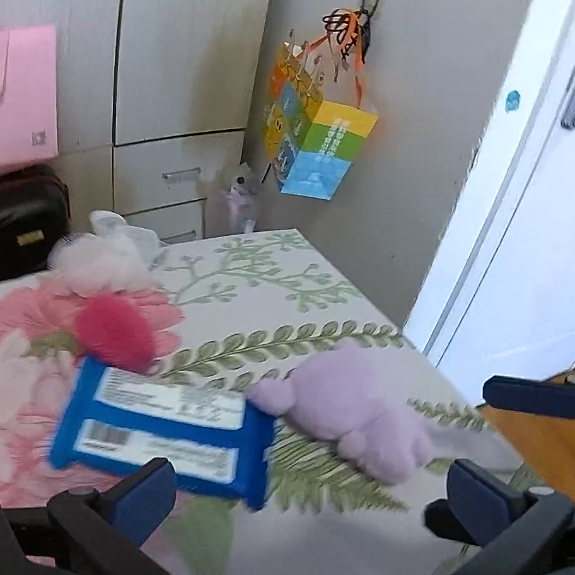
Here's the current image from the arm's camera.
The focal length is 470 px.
Prompt: which is tinier in reality, the red pompom or the purple plush toy?
Response: The red pompom.

Prompt: To get to the purple plush toy, must the red pompom move right or left in the picture?
Response: Right.

